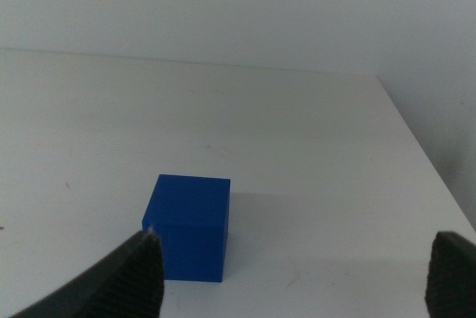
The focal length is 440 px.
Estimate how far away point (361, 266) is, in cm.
32.0
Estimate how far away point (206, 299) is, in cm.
28.4
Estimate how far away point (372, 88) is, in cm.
63.0
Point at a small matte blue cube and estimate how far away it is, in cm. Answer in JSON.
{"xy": [187, 211], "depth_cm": 27.8}
